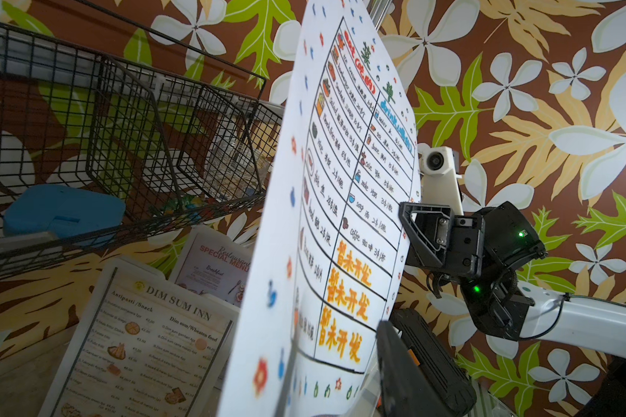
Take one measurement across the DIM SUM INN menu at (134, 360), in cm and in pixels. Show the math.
Actual span ≈ 16.5 cm
Opposite edges: (74, 334), (208, 393)
Apparent span = sqrt((208 - 74)^2 + (393 - 334)^2) = 146 px
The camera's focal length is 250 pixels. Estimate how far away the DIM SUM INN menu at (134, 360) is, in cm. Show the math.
Distance = focal length * actual span / apparent span = 250 * 16.5 / 146 = 28.3 cm
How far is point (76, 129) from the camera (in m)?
0.271
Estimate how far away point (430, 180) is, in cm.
31.2
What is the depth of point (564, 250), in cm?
61.1
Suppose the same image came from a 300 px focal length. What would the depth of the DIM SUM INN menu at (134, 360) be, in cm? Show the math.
Distance = focal length * actual span / apparent span = 300 * 16.5 / 146 = 33.9 cm
